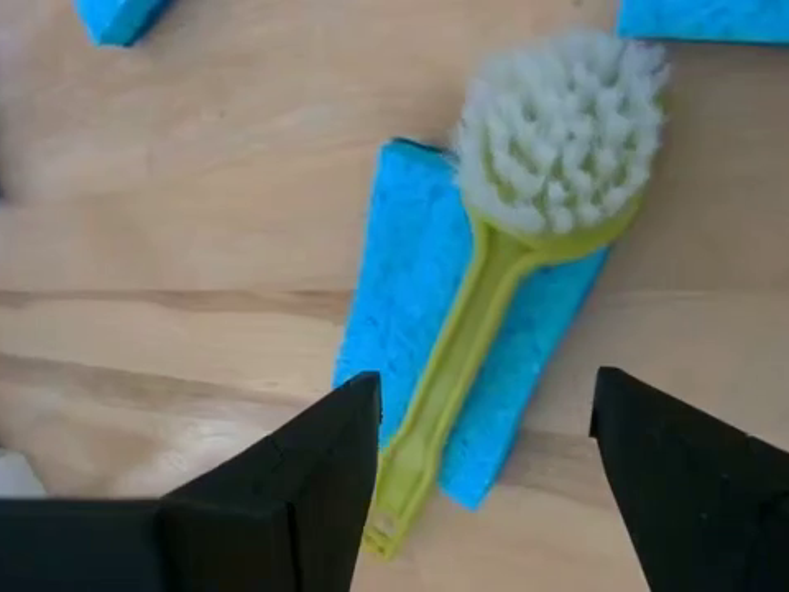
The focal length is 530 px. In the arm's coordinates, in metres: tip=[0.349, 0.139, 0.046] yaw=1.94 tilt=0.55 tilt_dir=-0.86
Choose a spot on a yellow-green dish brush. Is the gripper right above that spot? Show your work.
Yellow-green dish brush: at (470, 313)
Going straight down, the gripper lands at: (537, 319)
Gap right in the picture: about -0.014 m
Gap up in the picture: about 0.002 m
Picture right, in the arm's axes = (cos(yaw), sin(yaw)) = (cos(1.94), sin(1.94)) = (-0.361, 0.933)
Picture up, in the arm's axes = (-sin(yaw), cos(yaw)) = (-0.933, -0.361)
Move = gap right * picture right + gap up * picture up = -0.014 * (-0.361, 0.933) + 0.002 * (-0.933, -0.361) = (0.003, -0.014) m
New position = tip + move = (0.349, 0.139) + (0.003, -0.014) = (0.352, 0.125) m
Distance to move = sqrt(0.003^2 + (-0.014)^2) = 0.014 m
Lined up (within 0.02 m)? 0.014 < 0.02, so yes
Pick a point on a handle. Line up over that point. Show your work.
Handle: at (456, 365)
Going straight down, the gripper lands at: (537, 319)
Gap right in the picture: about -0.018 m
Gap up in the picture: about -0.016 m
Picture right, in the arm's axes = (cos(yaw), sin(yaw)) = (cos(1.94), sin(1.94)) = (-0.361, 0.933)
Picture up, in the arm's axes = (-sin(yaw), cos(yaw)) = (-0.933, -0.361)
Move = gap right * picture right + gap up * picture up = -0.018 * (-0.361, 0.933) + (-0.016) * (-0.933, -0.361) = (0.021, -0.011) m
New position = tip + move = (0.349, 0.139) + (0.021, -0.011) = (0.370, 0.128) m
Distance to move = sqrt(0.021^2 + (-0.011)^2) = 0.024 m
Already lined up (within 0.02 m)? 0.024 >= 0.02, so no
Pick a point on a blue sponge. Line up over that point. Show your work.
Blue sponge: at (398, 280)
Going straight down, the gripper lands at: (537, 319)
Gap right in the picture: about -0.040 m
Gap up in the picture: about 0.001 m
Picture right, in the arm's axes = (cos(yaw), sin(yaw)) = (cos(1.94), sin(1.94)) = (-0.361, 0.933)
Picture up, in the arm's axes = (-sin(yaw), cos(yaw)) = (-0.933, -0.361)
Move = gap right * picture right + gap up * picture up = -0.040 * (-0.361, 0.933) + 0.001 * (-0.933, -0.361) = (0.014, -0.038) m
New position = tip + move = (0.349, 0.139) + (0.014, -0.038) = (0.363, 0.101) m
Distance to move = sqrt(0.014^2 + (-0.038)^2) = 0.040 m
Already lined up (within 0.02 m)? 0.040 >= 0.02, so no
